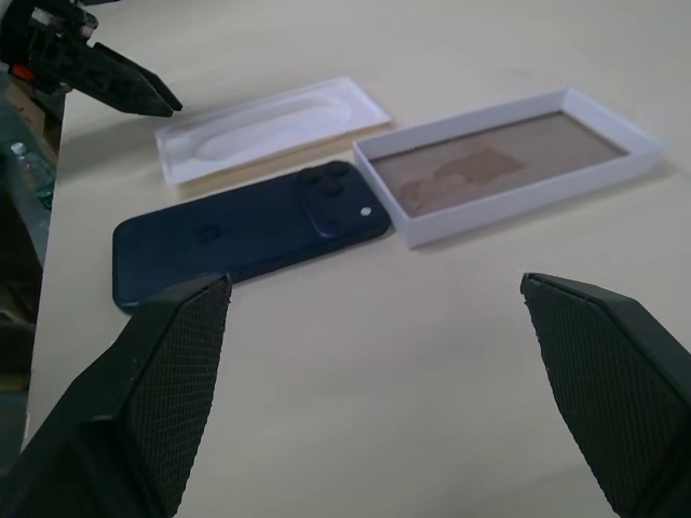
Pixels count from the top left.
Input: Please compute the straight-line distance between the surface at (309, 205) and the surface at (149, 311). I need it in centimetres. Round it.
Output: 18 centimetres
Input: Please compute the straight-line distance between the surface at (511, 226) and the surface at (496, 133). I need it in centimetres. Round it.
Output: 9 centimetres
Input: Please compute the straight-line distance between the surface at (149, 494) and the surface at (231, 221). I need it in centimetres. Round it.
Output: 20 centimetres
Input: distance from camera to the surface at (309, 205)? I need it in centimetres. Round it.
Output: 25 centimetres
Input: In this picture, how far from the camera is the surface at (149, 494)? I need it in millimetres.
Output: 61 millimetres
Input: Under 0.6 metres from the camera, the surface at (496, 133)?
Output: yes
